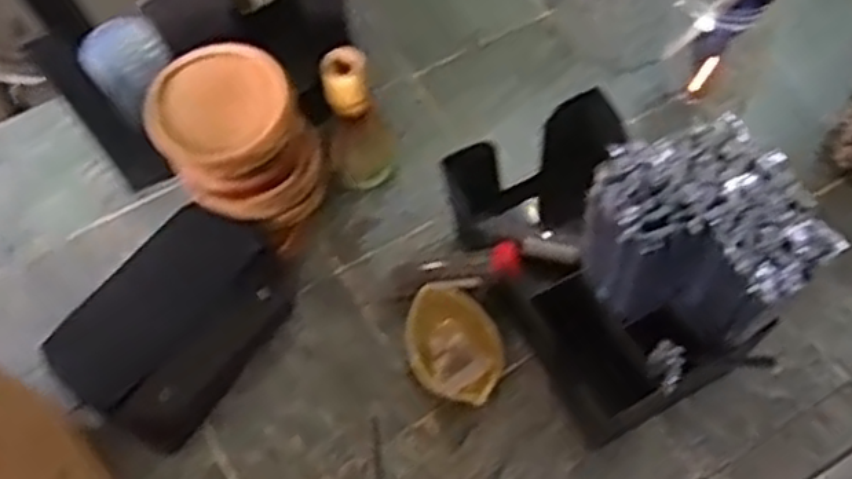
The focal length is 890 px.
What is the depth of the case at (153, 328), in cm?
68.8
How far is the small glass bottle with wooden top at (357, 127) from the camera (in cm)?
73.5
